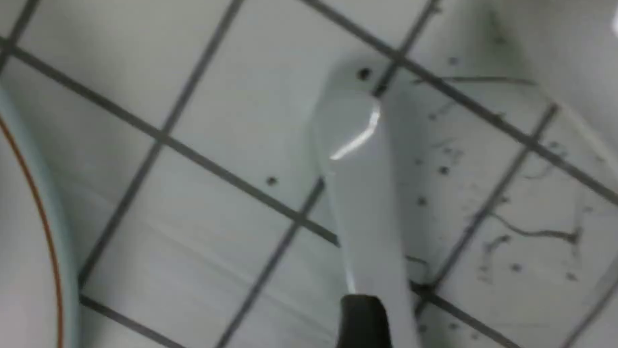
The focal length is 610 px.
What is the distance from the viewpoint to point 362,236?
6.14 inches

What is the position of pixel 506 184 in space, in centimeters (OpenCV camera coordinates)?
(5.0, 0.3, 15.9)

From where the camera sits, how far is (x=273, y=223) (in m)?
0.154

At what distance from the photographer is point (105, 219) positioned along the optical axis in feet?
0.490

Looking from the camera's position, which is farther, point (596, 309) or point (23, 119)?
point (596, 309)

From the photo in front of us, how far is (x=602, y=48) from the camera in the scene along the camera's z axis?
147 mm

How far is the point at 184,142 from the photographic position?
14.8 cm

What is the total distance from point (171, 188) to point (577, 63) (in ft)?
0.330

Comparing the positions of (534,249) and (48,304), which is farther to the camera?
(534,249)

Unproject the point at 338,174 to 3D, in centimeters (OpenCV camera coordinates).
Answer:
(0.7, 0.0, 15.3)

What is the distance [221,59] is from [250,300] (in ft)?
0.202

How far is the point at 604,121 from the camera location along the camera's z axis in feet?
0.497

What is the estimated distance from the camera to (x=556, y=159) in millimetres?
159

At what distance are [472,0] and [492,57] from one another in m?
0.015

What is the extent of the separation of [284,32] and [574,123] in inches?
2.97

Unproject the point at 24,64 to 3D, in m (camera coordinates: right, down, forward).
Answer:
(-0.066, -0.026, 0.141)

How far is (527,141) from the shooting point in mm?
157

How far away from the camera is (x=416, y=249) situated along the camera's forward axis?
0.160 metres

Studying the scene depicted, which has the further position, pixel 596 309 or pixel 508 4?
pixel 596 309

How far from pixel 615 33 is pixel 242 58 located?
8.7 cm

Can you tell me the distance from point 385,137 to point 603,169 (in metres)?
0.057
